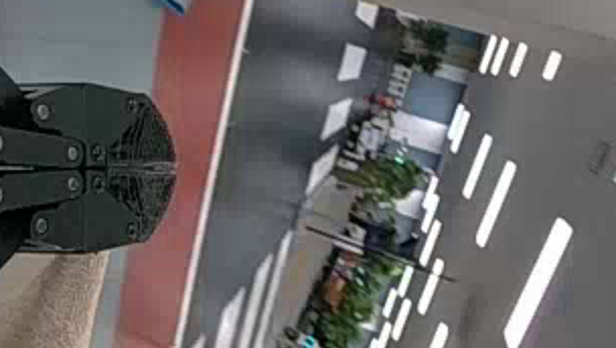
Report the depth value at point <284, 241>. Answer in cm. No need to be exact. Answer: Its depth is about 641 cm.
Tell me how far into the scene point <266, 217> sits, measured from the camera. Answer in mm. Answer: The camera is 4991 mm from point <266, 217>.
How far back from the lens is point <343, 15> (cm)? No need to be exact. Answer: That's 543 cm.
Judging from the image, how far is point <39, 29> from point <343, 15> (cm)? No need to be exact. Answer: 450 cm or so.
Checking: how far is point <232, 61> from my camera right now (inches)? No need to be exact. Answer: Approximately 113 in.
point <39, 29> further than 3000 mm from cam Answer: nope
